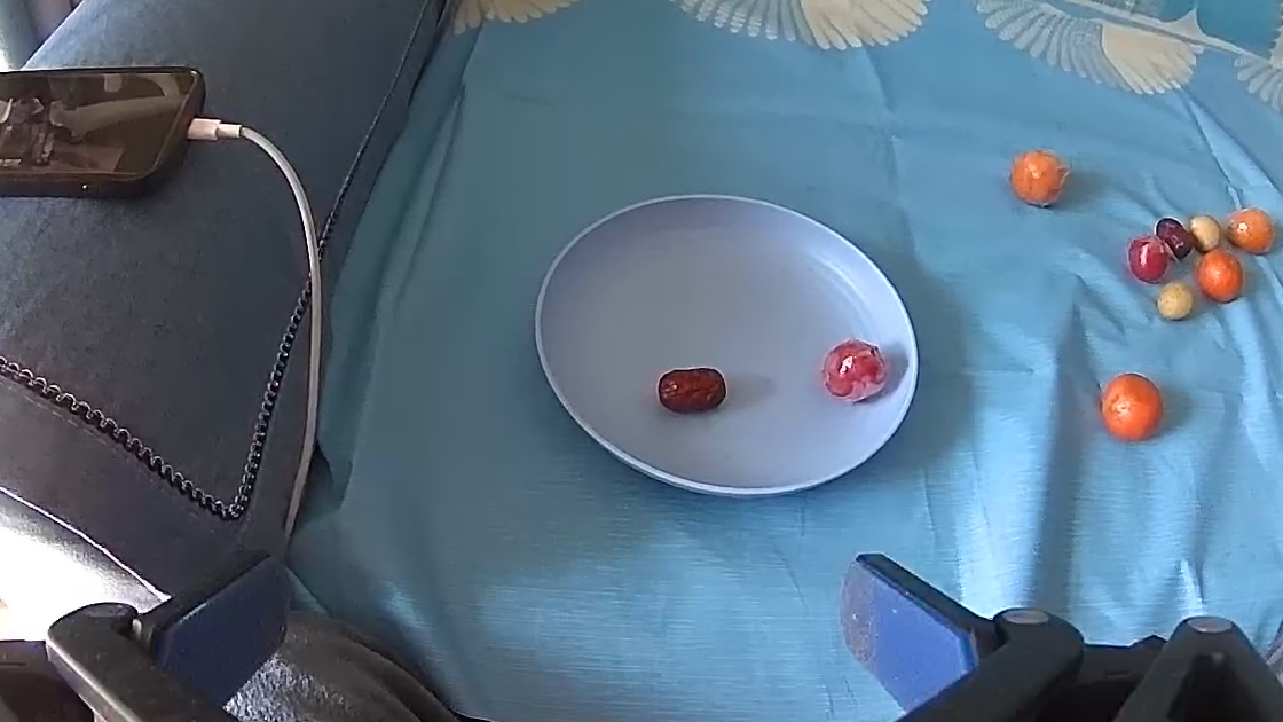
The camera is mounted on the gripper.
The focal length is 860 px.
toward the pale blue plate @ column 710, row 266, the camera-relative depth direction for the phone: farther
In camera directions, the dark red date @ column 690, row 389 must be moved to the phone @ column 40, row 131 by 28 cm left, 11 cm up and 9 cm back.
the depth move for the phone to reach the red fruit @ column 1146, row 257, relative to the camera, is farther
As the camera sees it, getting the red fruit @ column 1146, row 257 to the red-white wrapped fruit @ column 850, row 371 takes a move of 24 cm left, 7 cm down and 6 cm back.
